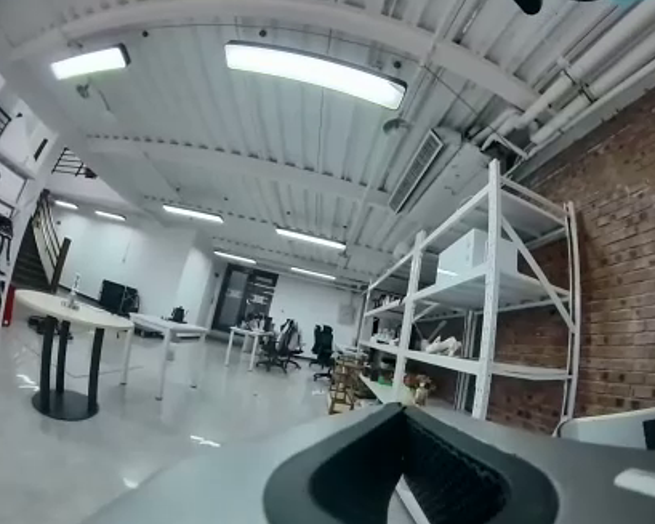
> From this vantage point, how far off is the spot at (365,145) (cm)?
Approx. 243.2cm.
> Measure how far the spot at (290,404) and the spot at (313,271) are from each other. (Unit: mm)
Approx. 3292mm.
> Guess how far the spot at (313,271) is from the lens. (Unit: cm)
Approx. 583.5cm.
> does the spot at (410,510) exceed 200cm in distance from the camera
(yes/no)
No.
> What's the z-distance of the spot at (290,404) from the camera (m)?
Approx. 2.993m.
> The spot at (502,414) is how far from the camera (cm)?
Approx. 113.6cm.
